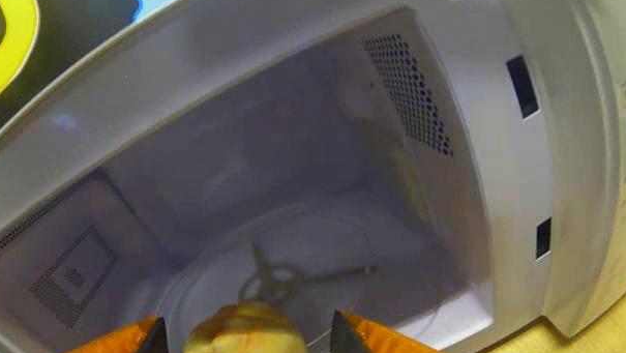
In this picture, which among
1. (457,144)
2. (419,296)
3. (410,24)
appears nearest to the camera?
(410,24)

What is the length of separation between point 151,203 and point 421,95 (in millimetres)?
309

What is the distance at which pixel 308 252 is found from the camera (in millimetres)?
277

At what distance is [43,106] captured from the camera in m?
0.08

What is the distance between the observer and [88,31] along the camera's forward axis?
36.2 centimetres

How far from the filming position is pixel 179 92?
8.4 centimetres

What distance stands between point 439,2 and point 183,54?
0.08 m

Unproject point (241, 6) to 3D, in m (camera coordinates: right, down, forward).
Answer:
(-0.016, -0.052, 0.078)

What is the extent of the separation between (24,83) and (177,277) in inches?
16.57

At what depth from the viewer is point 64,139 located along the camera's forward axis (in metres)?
0.08

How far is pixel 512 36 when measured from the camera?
9.2cm

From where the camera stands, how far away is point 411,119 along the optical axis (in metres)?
0.16

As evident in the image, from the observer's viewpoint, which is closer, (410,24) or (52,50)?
(410,24)

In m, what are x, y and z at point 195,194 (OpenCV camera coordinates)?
(-0.123, 0.021, 0.339)

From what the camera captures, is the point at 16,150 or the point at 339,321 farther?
the point at 339,321

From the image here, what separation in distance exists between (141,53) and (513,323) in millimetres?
227

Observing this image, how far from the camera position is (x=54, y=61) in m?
0.36
